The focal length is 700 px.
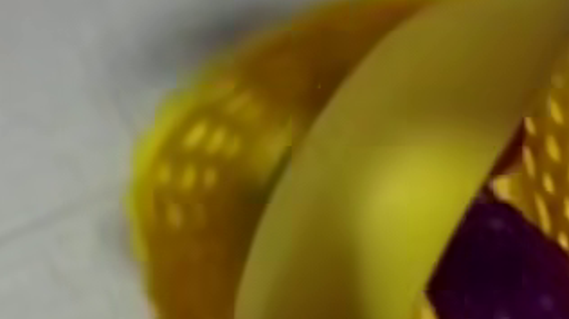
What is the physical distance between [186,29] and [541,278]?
0.203 metres

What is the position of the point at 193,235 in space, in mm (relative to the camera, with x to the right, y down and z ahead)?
(-31, 26, 241)

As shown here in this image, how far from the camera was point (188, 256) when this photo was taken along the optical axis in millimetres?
237

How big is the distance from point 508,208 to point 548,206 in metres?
0.021

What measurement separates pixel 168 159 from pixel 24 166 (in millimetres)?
150

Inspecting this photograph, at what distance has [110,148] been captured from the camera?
341 mm

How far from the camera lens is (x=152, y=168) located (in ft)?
0.741

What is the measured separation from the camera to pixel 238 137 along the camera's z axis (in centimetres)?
25.2

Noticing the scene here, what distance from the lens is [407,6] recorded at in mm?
229

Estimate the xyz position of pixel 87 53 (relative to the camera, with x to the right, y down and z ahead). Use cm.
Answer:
(-10.1, -5.5, 34.6)

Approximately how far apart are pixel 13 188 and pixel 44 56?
6.9 centimetres

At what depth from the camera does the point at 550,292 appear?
265 millimetres

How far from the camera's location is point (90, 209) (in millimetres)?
339

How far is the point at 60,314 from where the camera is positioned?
337 millimetres

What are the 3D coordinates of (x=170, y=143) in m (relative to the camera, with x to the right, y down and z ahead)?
(-0.037, -0.005, 0.227)

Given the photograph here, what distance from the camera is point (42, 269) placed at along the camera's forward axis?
0.339 meters
